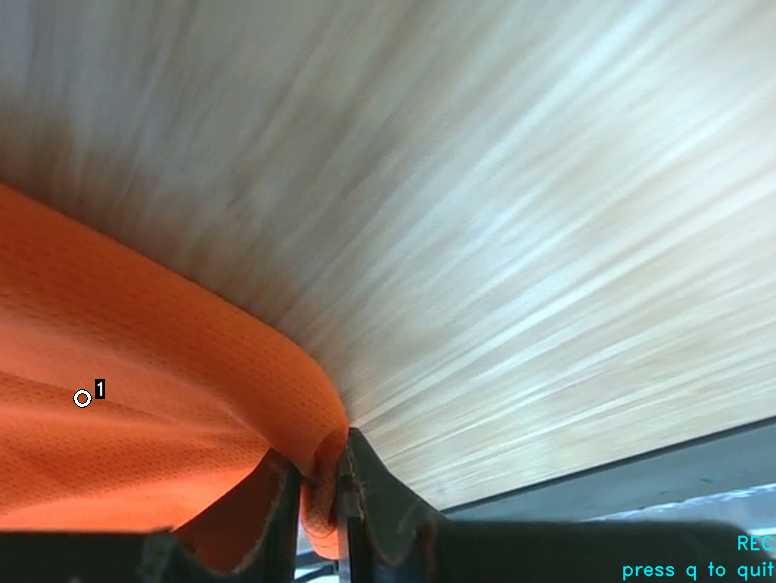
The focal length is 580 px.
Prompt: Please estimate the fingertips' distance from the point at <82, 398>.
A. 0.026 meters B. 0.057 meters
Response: B

